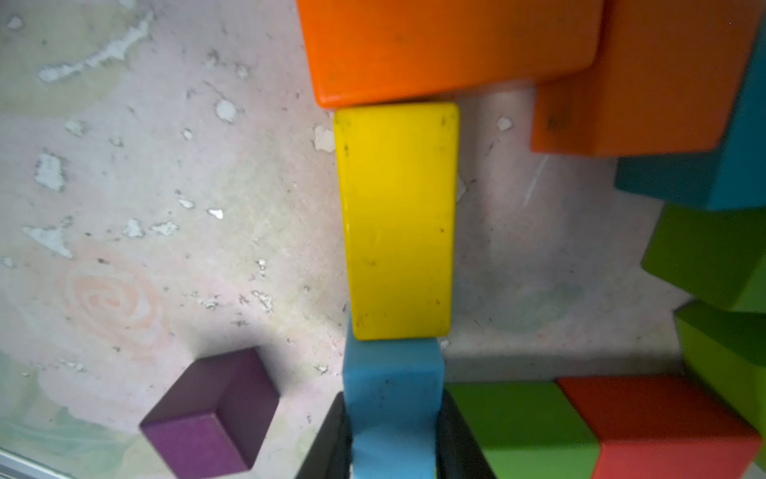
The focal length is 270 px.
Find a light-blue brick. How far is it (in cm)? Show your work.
Location: (391, 386)
Endpoints: (344, 398), (442, 403)
Size in the image = sqrt((442 - 344)**2 + (403 - 398)**2) = 98 px
Real size ~ 2.9 cm
Distance = focal length * real size / size in the image = 270 * 2.9 / 98 = 8.0 cm
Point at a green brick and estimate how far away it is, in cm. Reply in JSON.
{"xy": [522, 426], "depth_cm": 10.3}
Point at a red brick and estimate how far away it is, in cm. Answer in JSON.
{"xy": [659, 423], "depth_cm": 10.1}
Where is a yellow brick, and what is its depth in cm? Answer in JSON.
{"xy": [397, 220], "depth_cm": 6.6}
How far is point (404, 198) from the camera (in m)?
0.064
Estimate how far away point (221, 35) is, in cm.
7.6
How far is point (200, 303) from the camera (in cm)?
10.5
